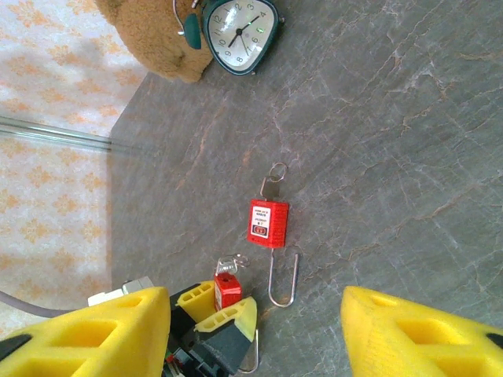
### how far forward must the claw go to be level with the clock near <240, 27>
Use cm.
30.7cm.

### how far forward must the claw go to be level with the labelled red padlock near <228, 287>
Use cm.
16.3cm.

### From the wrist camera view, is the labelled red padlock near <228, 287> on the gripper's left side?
yep

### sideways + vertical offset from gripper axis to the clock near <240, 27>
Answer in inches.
You'd move 0.6in left and 3.2in up.

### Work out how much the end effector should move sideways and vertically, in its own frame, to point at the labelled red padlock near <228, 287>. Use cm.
Shift 2.7cm left and 15.3cm down.

